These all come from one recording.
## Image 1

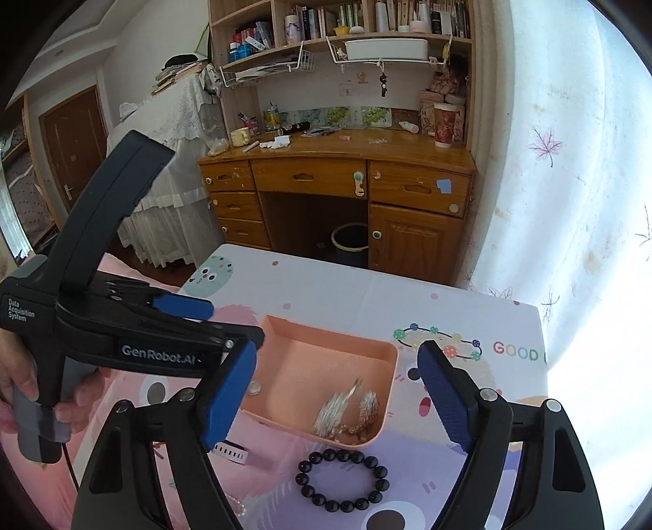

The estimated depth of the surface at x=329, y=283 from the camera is 42.1 cm.
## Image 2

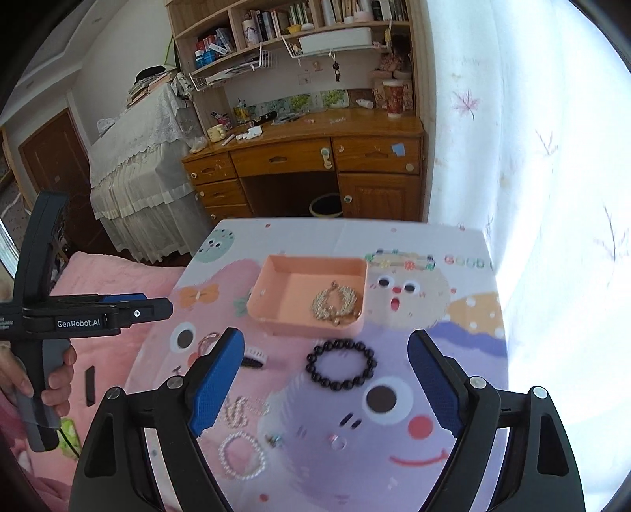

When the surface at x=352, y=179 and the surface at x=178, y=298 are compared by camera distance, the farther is the surface at x=352, y=179.
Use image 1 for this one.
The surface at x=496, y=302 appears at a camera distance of 35.7 cm.
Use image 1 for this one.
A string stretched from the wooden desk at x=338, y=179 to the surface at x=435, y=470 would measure 84.8 cm.
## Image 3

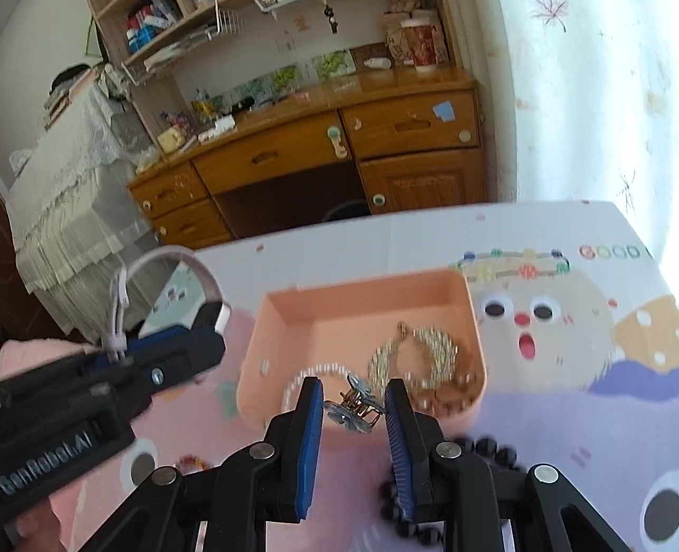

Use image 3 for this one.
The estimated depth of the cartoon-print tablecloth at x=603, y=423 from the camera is 15.8 cm.
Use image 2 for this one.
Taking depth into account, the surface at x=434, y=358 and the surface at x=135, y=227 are 199.7 cm apart.
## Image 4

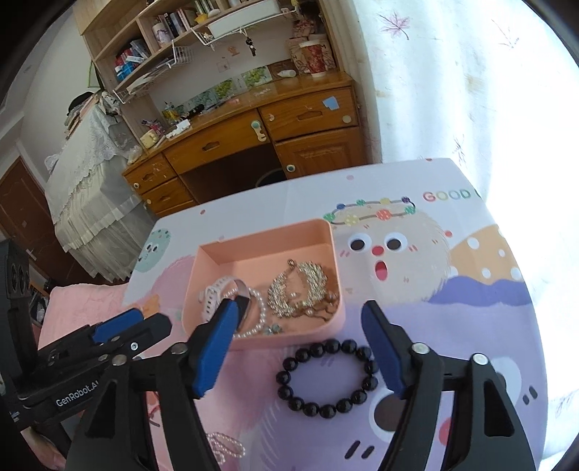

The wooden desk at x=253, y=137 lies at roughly 76.8 cm from the camera.
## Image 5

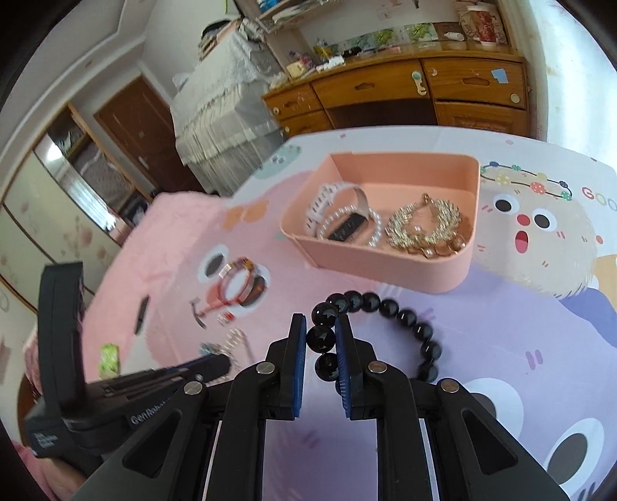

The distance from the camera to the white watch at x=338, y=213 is 26.3 cm.
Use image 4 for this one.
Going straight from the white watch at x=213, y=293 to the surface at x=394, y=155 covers 46.9 cm.
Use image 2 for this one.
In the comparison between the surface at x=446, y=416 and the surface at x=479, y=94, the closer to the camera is the surface at x=446, y=416.
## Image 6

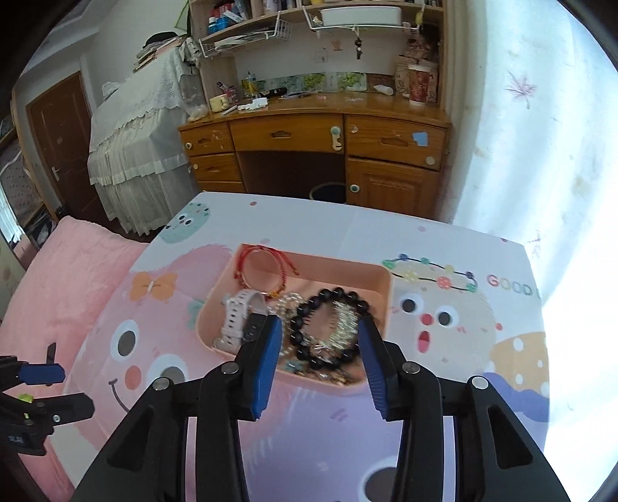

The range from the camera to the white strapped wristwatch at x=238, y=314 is 20.0 cm.
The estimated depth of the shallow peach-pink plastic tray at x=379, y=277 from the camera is 24.5 cm.
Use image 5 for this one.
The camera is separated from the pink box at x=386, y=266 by 17.0 cm.
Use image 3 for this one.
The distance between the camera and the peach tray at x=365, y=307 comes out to 29.2 cm.
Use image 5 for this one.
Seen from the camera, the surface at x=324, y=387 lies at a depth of 16.6 cm.
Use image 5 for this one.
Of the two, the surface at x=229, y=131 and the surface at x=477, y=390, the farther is the surface at x=229, y=131.
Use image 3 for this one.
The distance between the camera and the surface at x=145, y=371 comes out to 10.3 cm.
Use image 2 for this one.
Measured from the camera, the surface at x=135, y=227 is 138.5 cm away.
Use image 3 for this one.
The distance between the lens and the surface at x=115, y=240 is 107.2 cm.
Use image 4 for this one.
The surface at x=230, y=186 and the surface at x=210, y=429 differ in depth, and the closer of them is the surface at x=210, y=429.
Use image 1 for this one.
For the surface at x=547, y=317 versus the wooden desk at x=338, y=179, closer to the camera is the surface at x=547, y=317.
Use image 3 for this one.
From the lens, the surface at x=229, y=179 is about 95.0 cm away.
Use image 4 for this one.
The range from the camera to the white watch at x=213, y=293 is 21.1 cm.
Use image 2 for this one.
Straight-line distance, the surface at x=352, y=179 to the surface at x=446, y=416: 97.3 cm.
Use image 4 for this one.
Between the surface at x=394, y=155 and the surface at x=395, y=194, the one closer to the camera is the surface at x=395, y=194.
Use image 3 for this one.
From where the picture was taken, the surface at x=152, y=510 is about 5.2 cm away.
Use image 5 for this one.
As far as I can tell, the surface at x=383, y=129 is 35.1 cm from the camera.
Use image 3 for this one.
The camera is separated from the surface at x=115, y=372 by 8.6 cm.
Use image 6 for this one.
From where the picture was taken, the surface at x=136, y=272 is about 33.2 cm away.
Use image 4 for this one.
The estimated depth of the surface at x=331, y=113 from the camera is 67.8 cm.
